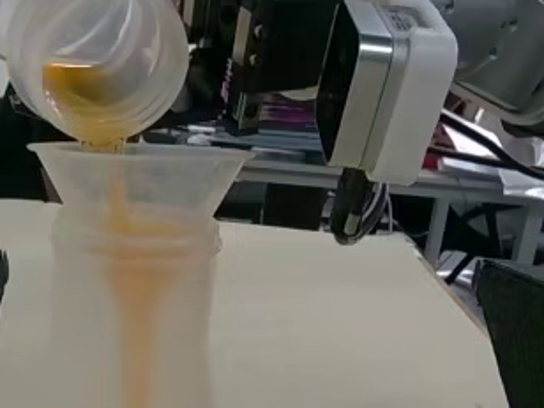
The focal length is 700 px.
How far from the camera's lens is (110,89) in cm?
18.1

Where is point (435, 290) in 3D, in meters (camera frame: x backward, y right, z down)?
(-0.621, 0.140, 0.076)

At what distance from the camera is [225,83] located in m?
0.218

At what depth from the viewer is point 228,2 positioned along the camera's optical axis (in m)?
0.207

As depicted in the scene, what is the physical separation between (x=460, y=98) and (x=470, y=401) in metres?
0.181

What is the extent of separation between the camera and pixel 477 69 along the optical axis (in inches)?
12.41

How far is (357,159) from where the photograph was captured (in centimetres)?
19.4

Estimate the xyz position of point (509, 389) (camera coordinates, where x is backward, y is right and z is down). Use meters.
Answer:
(-0.096, 0.032, 0.025)

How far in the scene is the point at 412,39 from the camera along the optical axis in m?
0.176

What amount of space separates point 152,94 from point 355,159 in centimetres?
5.8

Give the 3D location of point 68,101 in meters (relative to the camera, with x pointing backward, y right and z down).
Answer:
(-0.180, -0.054, -0.027)

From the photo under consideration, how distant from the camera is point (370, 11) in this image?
7.51 inches

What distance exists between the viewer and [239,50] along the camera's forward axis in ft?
0.678

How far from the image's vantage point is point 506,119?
0.341 metres
